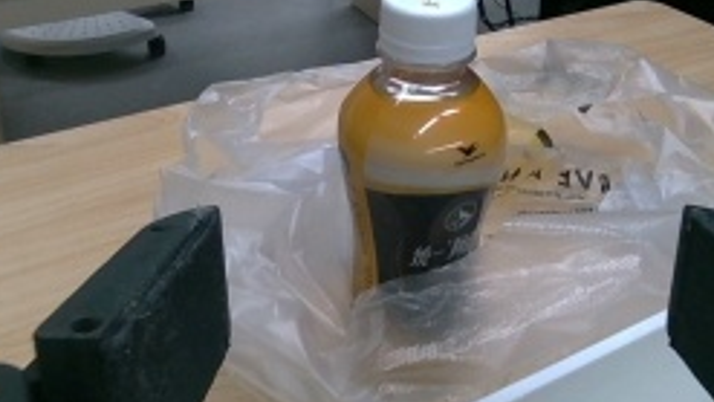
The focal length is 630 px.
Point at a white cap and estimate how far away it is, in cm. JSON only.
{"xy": [429, 10], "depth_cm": 18.5}
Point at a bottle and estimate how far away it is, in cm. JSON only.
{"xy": [420, 114], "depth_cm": 19.8}
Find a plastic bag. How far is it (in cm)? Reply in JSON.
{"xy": [634, 146], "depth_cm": 35.9}
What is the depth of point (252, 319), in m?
0.199
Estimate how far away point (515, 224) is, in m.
0.207
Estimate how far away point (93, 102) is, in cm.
164.1
